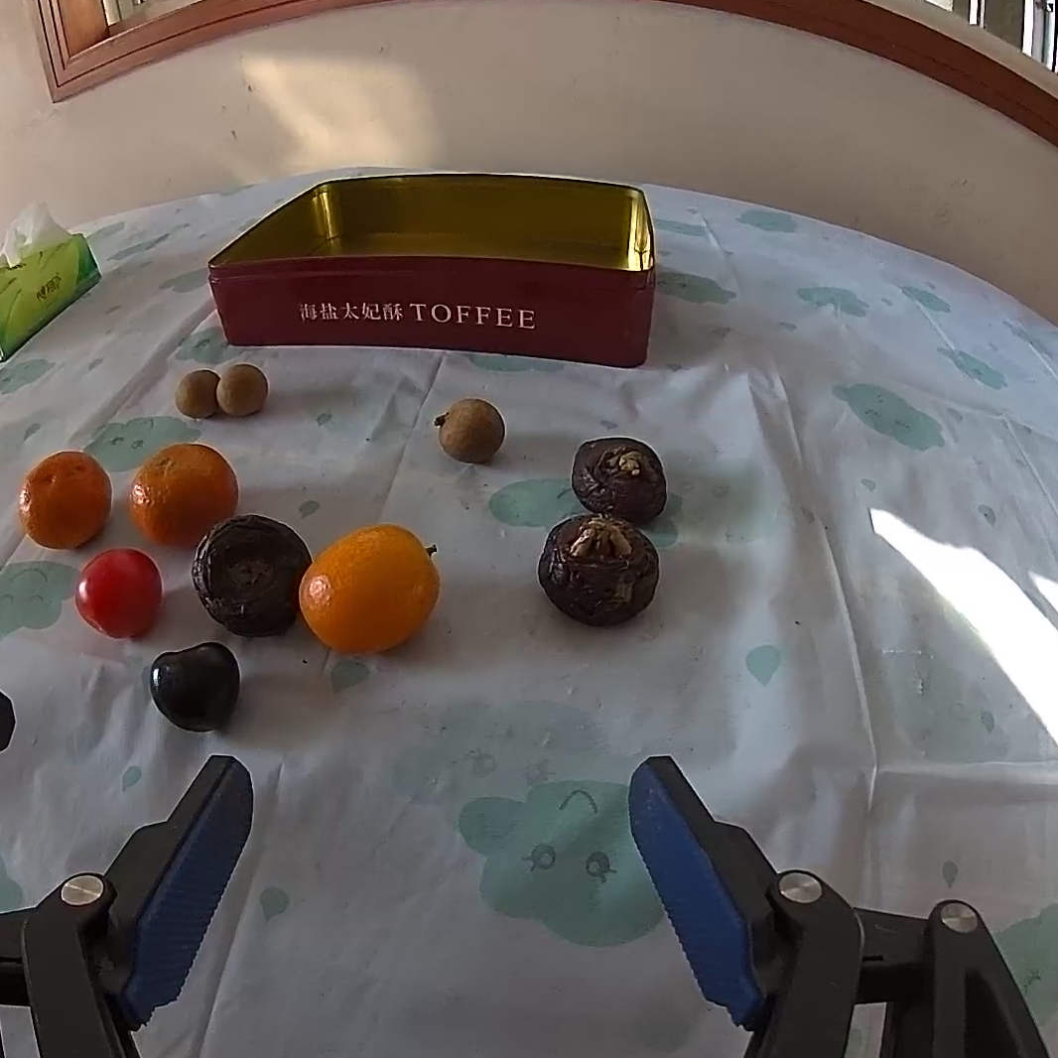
What's the depth to the dark wrinkled fruit seen at (601, 563)? In inches, please. Roughly is fine.
Answer:
7 inches
Check whether the width of the dark wrinkled fruit seen at (601, 563) is under 0.65 inches.
Answer:
no
